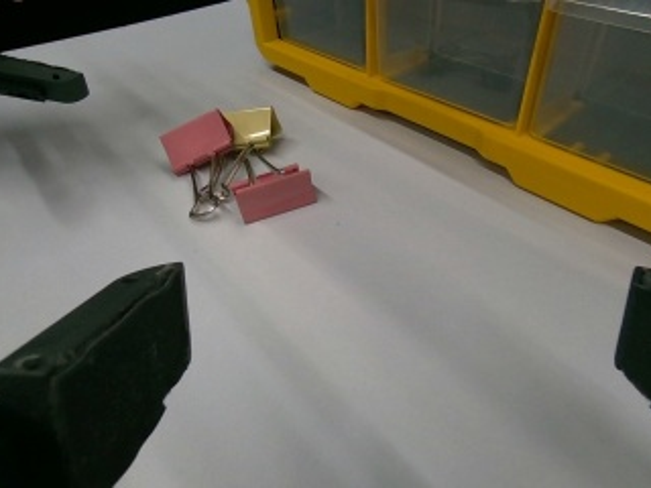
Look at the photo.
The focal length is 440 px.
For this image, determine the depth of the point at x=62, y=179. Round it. 30 cm
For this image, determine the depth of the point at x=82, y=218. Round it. 26 cm
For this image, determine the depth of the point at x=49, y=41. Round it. 55 cm
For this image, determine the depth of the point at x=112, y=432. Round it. 7 cm
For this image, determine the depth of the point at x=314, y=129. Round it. 32 cm
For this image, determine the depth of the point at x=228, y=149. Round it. 28 cm
